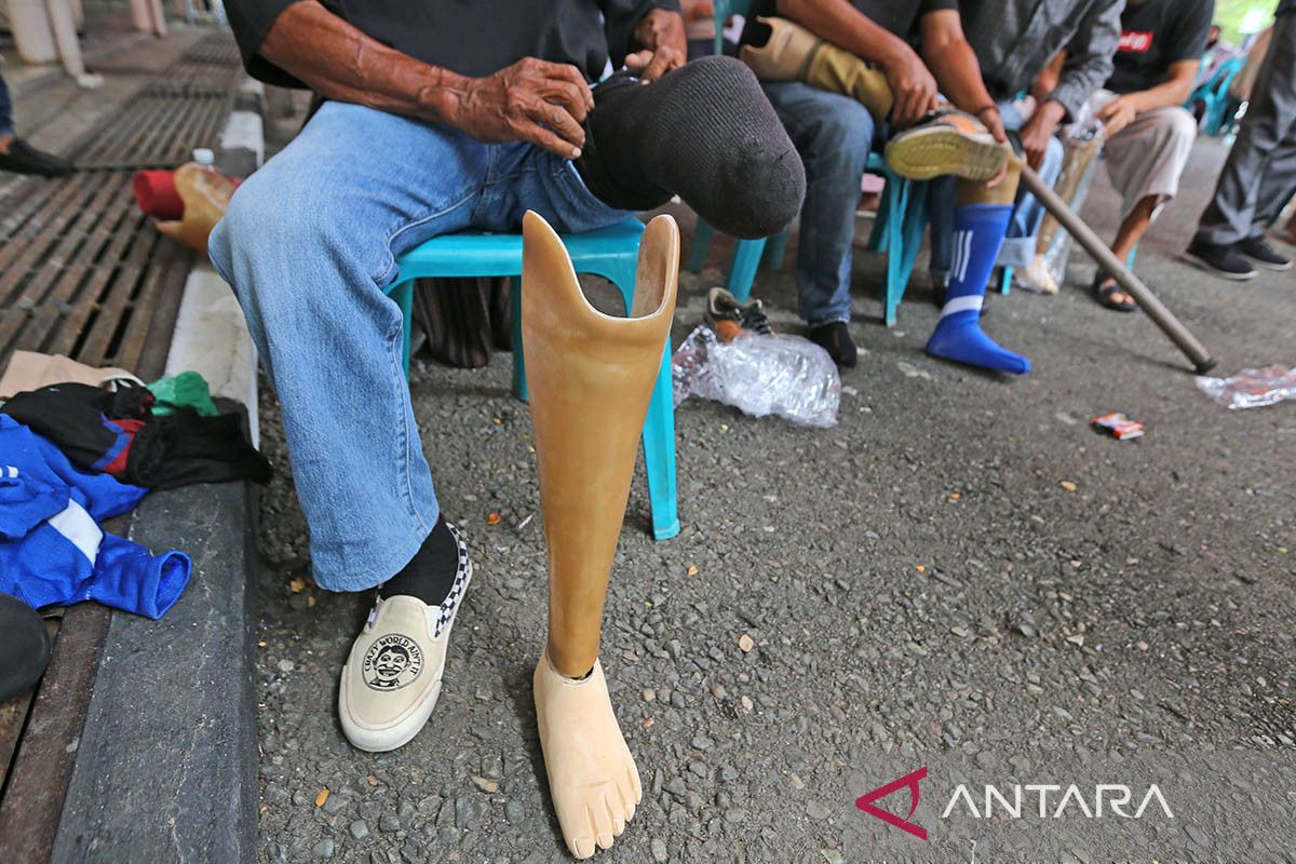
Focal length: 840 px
the black sock on residual limb near 694,148 observed depth: 80.8 centimeters
point 874,625 observed depth: 100.6 centimeters
farther from viewpoint the white sneaker near 400,664 vs the walking stick: The walking stick
the blue sock near 972,292 depth: 162.2 centimeters
point 131,468 camera range: 89.3 centimeters
the walking stick near 1117,271 / the white sneaker near 400,664 distance: 157.6 centimeters
estimated depth of point 59,605: 80.1 centimeters
